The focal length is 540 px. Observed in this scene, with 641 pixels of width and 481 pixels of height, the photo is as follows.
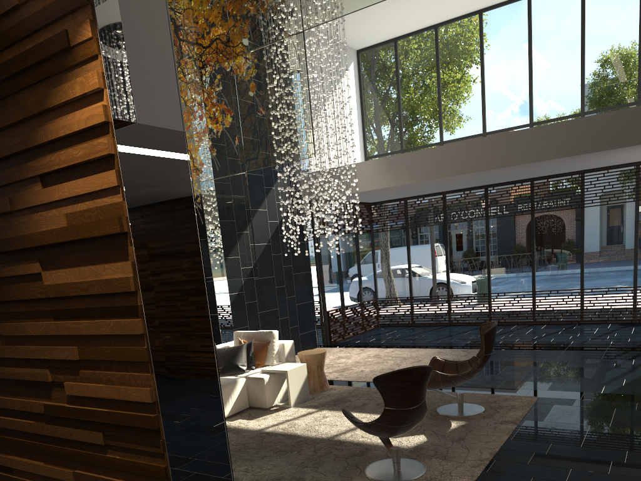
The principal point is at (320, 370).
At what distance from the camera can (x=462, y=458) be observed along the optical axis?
4.45 metres

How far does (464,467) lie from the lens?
4.26 meters

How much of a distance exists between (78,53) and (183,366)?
1.02m

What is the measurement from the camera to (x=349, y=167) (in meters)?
9.69

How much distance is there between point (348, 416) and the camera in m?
4.30

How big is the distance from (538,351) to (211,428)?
727cm

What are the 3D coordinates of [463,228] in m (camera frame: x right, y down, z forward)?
(2.95, -2.92, 11.15)

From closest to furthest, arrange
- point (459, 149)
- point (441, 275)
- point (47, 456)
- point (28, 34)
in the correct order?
point (28, 34) < point (47, 456) < point (459, 149) < point (441, 275)

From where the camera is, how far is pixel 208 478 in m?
2.06

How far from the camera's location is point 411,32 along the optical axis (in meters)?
10.8

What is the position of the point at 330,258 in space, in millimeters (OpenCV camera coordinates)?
(195, -2237, 10856)

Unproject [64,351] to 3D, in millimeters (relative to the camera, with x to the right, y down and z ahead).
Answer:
(-958, -72, 2021)

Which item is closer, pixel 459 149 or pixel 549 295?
pixel 459 149

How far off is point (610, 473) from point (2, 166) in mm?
4103

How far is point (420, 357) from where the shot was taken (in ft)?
28.3

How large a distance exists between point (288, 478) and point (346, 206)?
800 cm

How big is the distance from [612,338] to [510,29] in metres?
5.98

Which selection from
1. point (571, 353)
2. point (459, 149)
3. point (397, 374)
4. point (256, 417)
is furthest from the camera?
point (459, 149)

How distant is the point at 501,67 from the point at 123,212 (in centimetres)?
1065

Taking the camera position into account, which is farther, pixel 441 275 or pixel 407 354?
pixel 441 275

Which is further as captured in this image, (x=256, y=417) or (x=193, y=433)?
(x=256, y=417)

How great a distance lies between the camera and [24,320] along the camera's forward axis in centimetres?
216

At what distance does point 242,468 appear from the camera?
4703 mm
